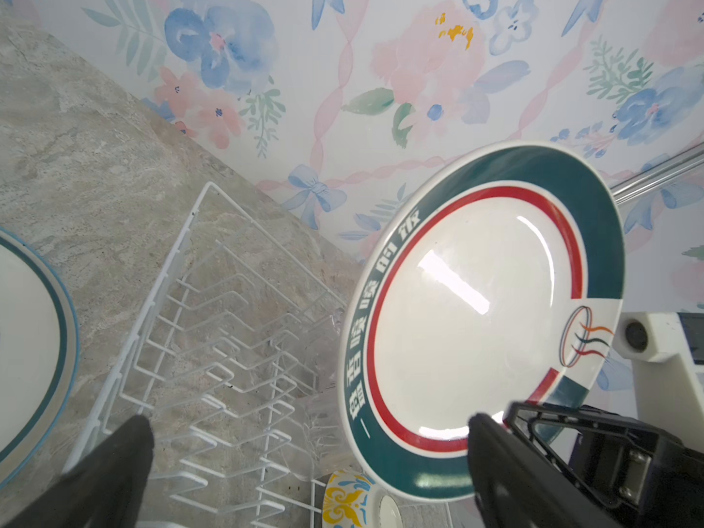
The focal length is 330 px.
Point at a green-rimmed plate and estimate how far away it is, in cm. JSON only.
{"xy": [472, 318], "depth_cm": 20.2}
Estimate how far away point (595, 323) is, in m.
0.215
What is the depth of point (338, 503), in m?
0.370
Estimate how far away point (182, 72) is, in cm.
48.7
